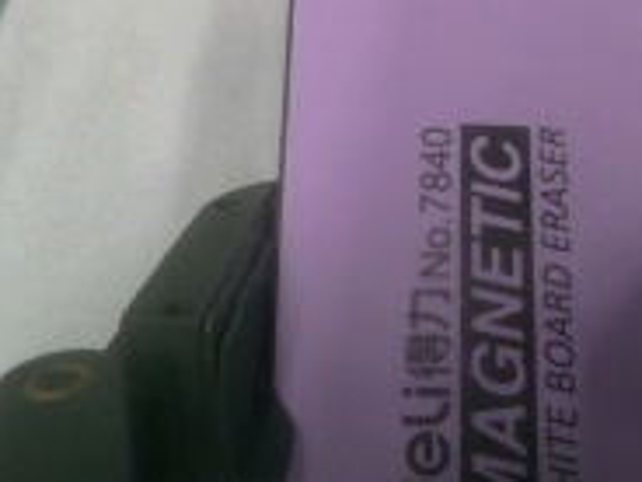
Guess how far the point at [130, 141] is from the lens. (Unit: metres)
0.12 metres
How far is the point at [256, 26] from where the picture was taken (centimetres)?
13 centimetres
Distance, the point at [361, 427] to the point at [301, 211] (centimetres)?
2 centimetres
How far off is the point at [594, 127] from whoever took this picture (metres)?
0.08 metres
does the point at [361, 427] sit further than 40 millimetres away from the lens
Yes
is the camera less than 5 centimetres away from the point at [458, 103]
No
